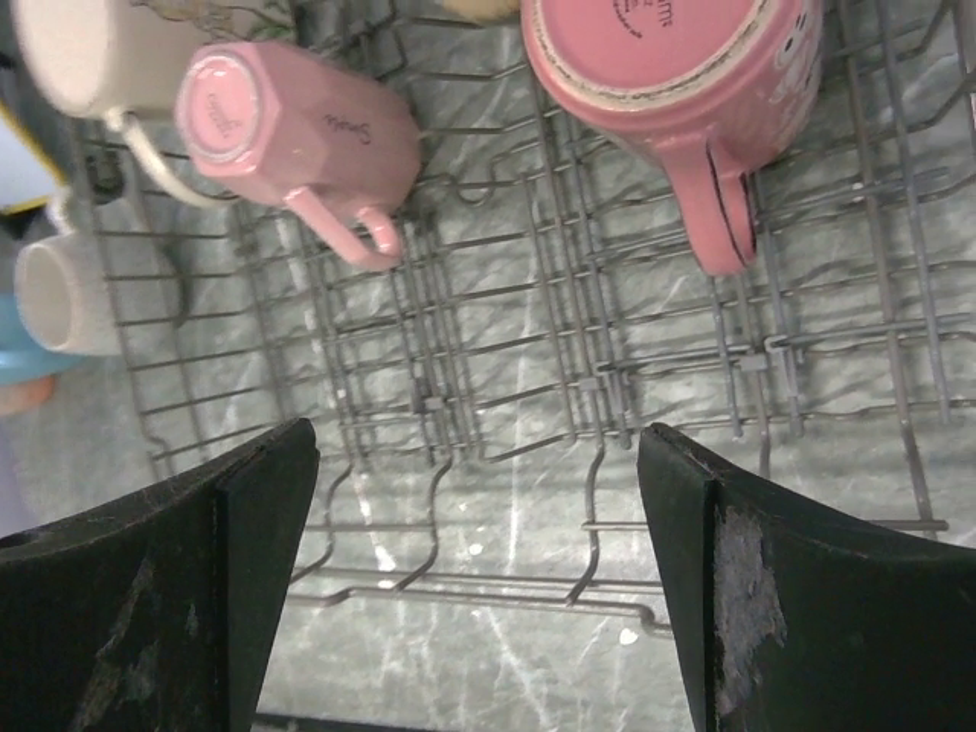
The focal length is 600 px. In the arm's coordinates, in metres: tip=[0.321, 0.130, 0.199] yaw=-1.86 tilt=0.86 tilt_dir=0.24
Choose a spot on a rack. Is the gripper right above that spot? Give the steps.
Rack: at (610, 368)
Spot straight below the gripper: (675, 342)
Offset right in the image ≈ -0.032 m
Offset up in the image ≈ -0.016 m
Image right, in the arm's axes = (cos(yaw), sin(yaw)) = (cos(-1.86), sin(-1.86)) = (-0.285, -0.958)
Image up, in the arm's axes = (-sin(yaw), cos(yaw)) = (0.958, -0.285)
Move = offset right × image right + offset up × image up = -0.032 × (-0.285, -0.958) + (-0.016) × (0.958, -0.285) = (-0.006, 0.035) m
New position = tip + move = (0.321, 0.130) + (-0.006, 0.035) = (0.315, 0.165) m
Distance to move = √((-0.006)² + 0.035²) = 0.036 m
Lined up (within 0.02 m)? 0.036 ≥ 0.02, so no
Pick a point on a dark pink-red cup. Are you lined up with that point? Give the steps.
Dark pink-red cup: at (671, 69)
Spot straight below the gripper: (675, 342)
Offset right in the image ≈ 0.026 m
Offset up in the image ≈ 0.096 m
Image right, in the arm's axes = (cos(yaw), sin(yaw)) = (cos(-1.86), sin(-1.86)) = (-0.285, -0.958)
Image up, in the arm's axes = (-sin(yaw), cos(yaw)) = (0.958, -0.285)
Move = offset right × image right + offset up × image up = 0.026 × (-0.285, -0.958) + 0.096 × (0.958, -0.285) = (0.085, -0.052) m
New position = tip + move = (0.321, 0.130) + (0.085, -0.052) = (0.406, 0.078) m
Distance to move = √(0.085² + (-0.052)²) = 0.100 m
Lined up (within 0.02 m)? 0.100 ≥ 0.02, so no
